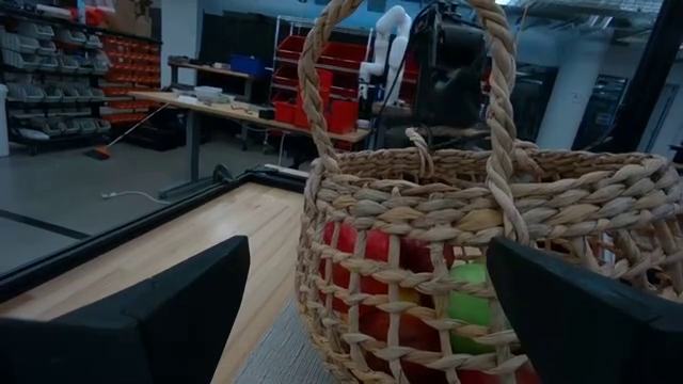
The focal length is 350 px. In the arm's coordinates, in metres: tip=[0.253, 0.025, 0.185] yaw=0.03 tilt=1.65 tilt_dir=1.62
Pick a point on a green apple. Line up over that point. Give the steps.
Green apple: at (467, 307)
Going straight down, the gripper lands: below the picture
Error right in the picture ~ 0.050 m
Error up in the picture ~ 0.031 m
Picture right, in the arm's axes = (cos(yaw), sin(yaw)) = (cos(0.03), sin(0.03)) = (1.000, 0.030)
Picture up, in the arm's axes = (-sin(yaw), cos(yaw)) = (-0.030, 1.000)
Move = error right * picture right + error up * picture up = 0.050 * (1.000, 0.030) + 0.031 * (-0.030, 1.000) = (0.049, 0.033) m
Goal = tip + move = (0.253, 0.025) + (0.049, 0.033) = (0.302, 0.058) m
Distance to move = sqrt(0.049**2 + 0.033**2) = 0.059 m
Lined up to begin with (within 0.02 m)? 0.059 >= 0.02, so no
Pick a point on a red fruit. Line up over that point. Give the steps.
Red fruit: at (418, 336)
Going straight down, the gripper lands: below the picture
Error right in the picture ~ 0.035 m
Error up in the picture ~ 0.035 m
Picture right, in the arm's axes = (cos(yaw), sin(yaw)) = (cos(0.03), sin(0.03)) = (1.000, 0.030)
Picture up, in the arm's axes = (-sin(yaw), cos(yaw)) = (-0.030, 1.000)
Move = error right * picture right + error up * picture up = 0.035 * (1.000, 0.030) + 0.035 * (-0.030, 1.000) = (0.034, 0.036) m
Goal = tip + move = (0.253, 0.025) + (0.034, 0.036) = (0.287, 0.061) m
Distance to move = sqrt(0.034**2 + 0.036**2) = 0.050 m
Lined up to begin with (within 0.02 m)? 0.050 >= 0.02, so no
